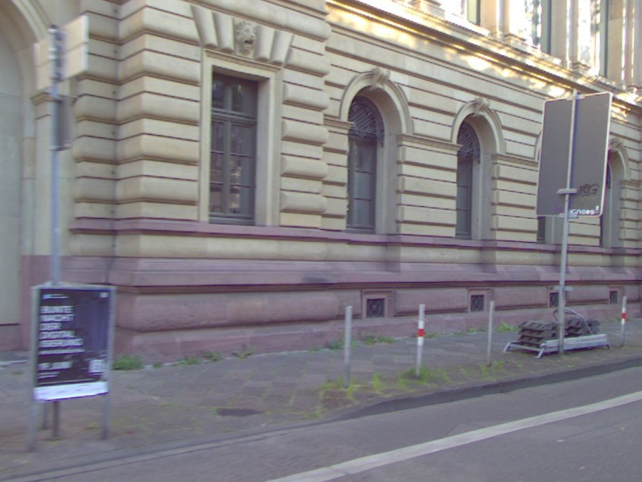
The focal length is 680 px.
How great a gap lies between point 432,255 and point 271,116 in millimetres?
4538

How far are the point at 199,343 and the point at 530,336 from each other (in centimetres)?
546

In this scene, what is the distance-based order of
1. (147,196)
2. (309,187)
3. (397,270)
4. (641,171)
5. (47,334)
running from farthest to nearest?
(641,171)
(397,270)
(309,187)
(147,196)
(47,334)

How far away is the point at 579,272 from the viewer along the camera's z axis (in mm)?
16753

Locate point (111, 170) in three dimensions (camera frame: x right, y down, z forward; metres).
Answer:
(-2.91, -0.94, 9.46)

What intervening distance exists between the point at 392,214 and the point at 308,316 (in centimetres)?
325

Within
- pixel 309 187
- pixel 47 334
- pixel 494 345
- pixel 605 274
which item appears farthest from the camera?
pixel 605 274

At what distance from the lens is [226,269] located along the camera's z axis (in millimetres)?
9532

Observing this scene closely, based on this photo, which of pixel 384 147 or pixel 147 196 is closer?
pixel 147 196

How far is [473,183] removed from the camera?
1515 cm

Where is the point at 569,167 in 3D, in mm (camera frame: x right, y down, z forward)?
(4293, -1207, 11981)

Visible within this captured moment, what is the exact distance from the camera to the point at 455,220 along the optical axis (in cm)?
1380

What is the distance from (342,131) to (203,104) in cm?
297

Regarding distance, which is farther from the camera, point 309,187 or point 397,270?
point 397,270

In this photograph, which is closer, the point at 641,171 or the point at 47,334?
the point at 47,334

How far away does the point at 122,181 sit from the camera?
9323 mm

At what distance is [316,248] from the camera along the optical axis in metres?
10.9

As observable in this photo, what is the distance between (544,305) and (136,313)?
10.4m

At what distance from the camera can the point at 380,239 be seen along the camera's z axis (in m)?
12.8

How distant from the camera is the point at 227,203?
1254 cm

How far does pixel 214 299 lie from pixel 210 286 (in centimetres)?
18

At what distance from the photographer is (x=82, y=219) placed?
9051 mm

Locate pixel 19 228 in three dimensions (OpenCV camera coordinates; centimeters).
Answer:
(-420, -16, 944)
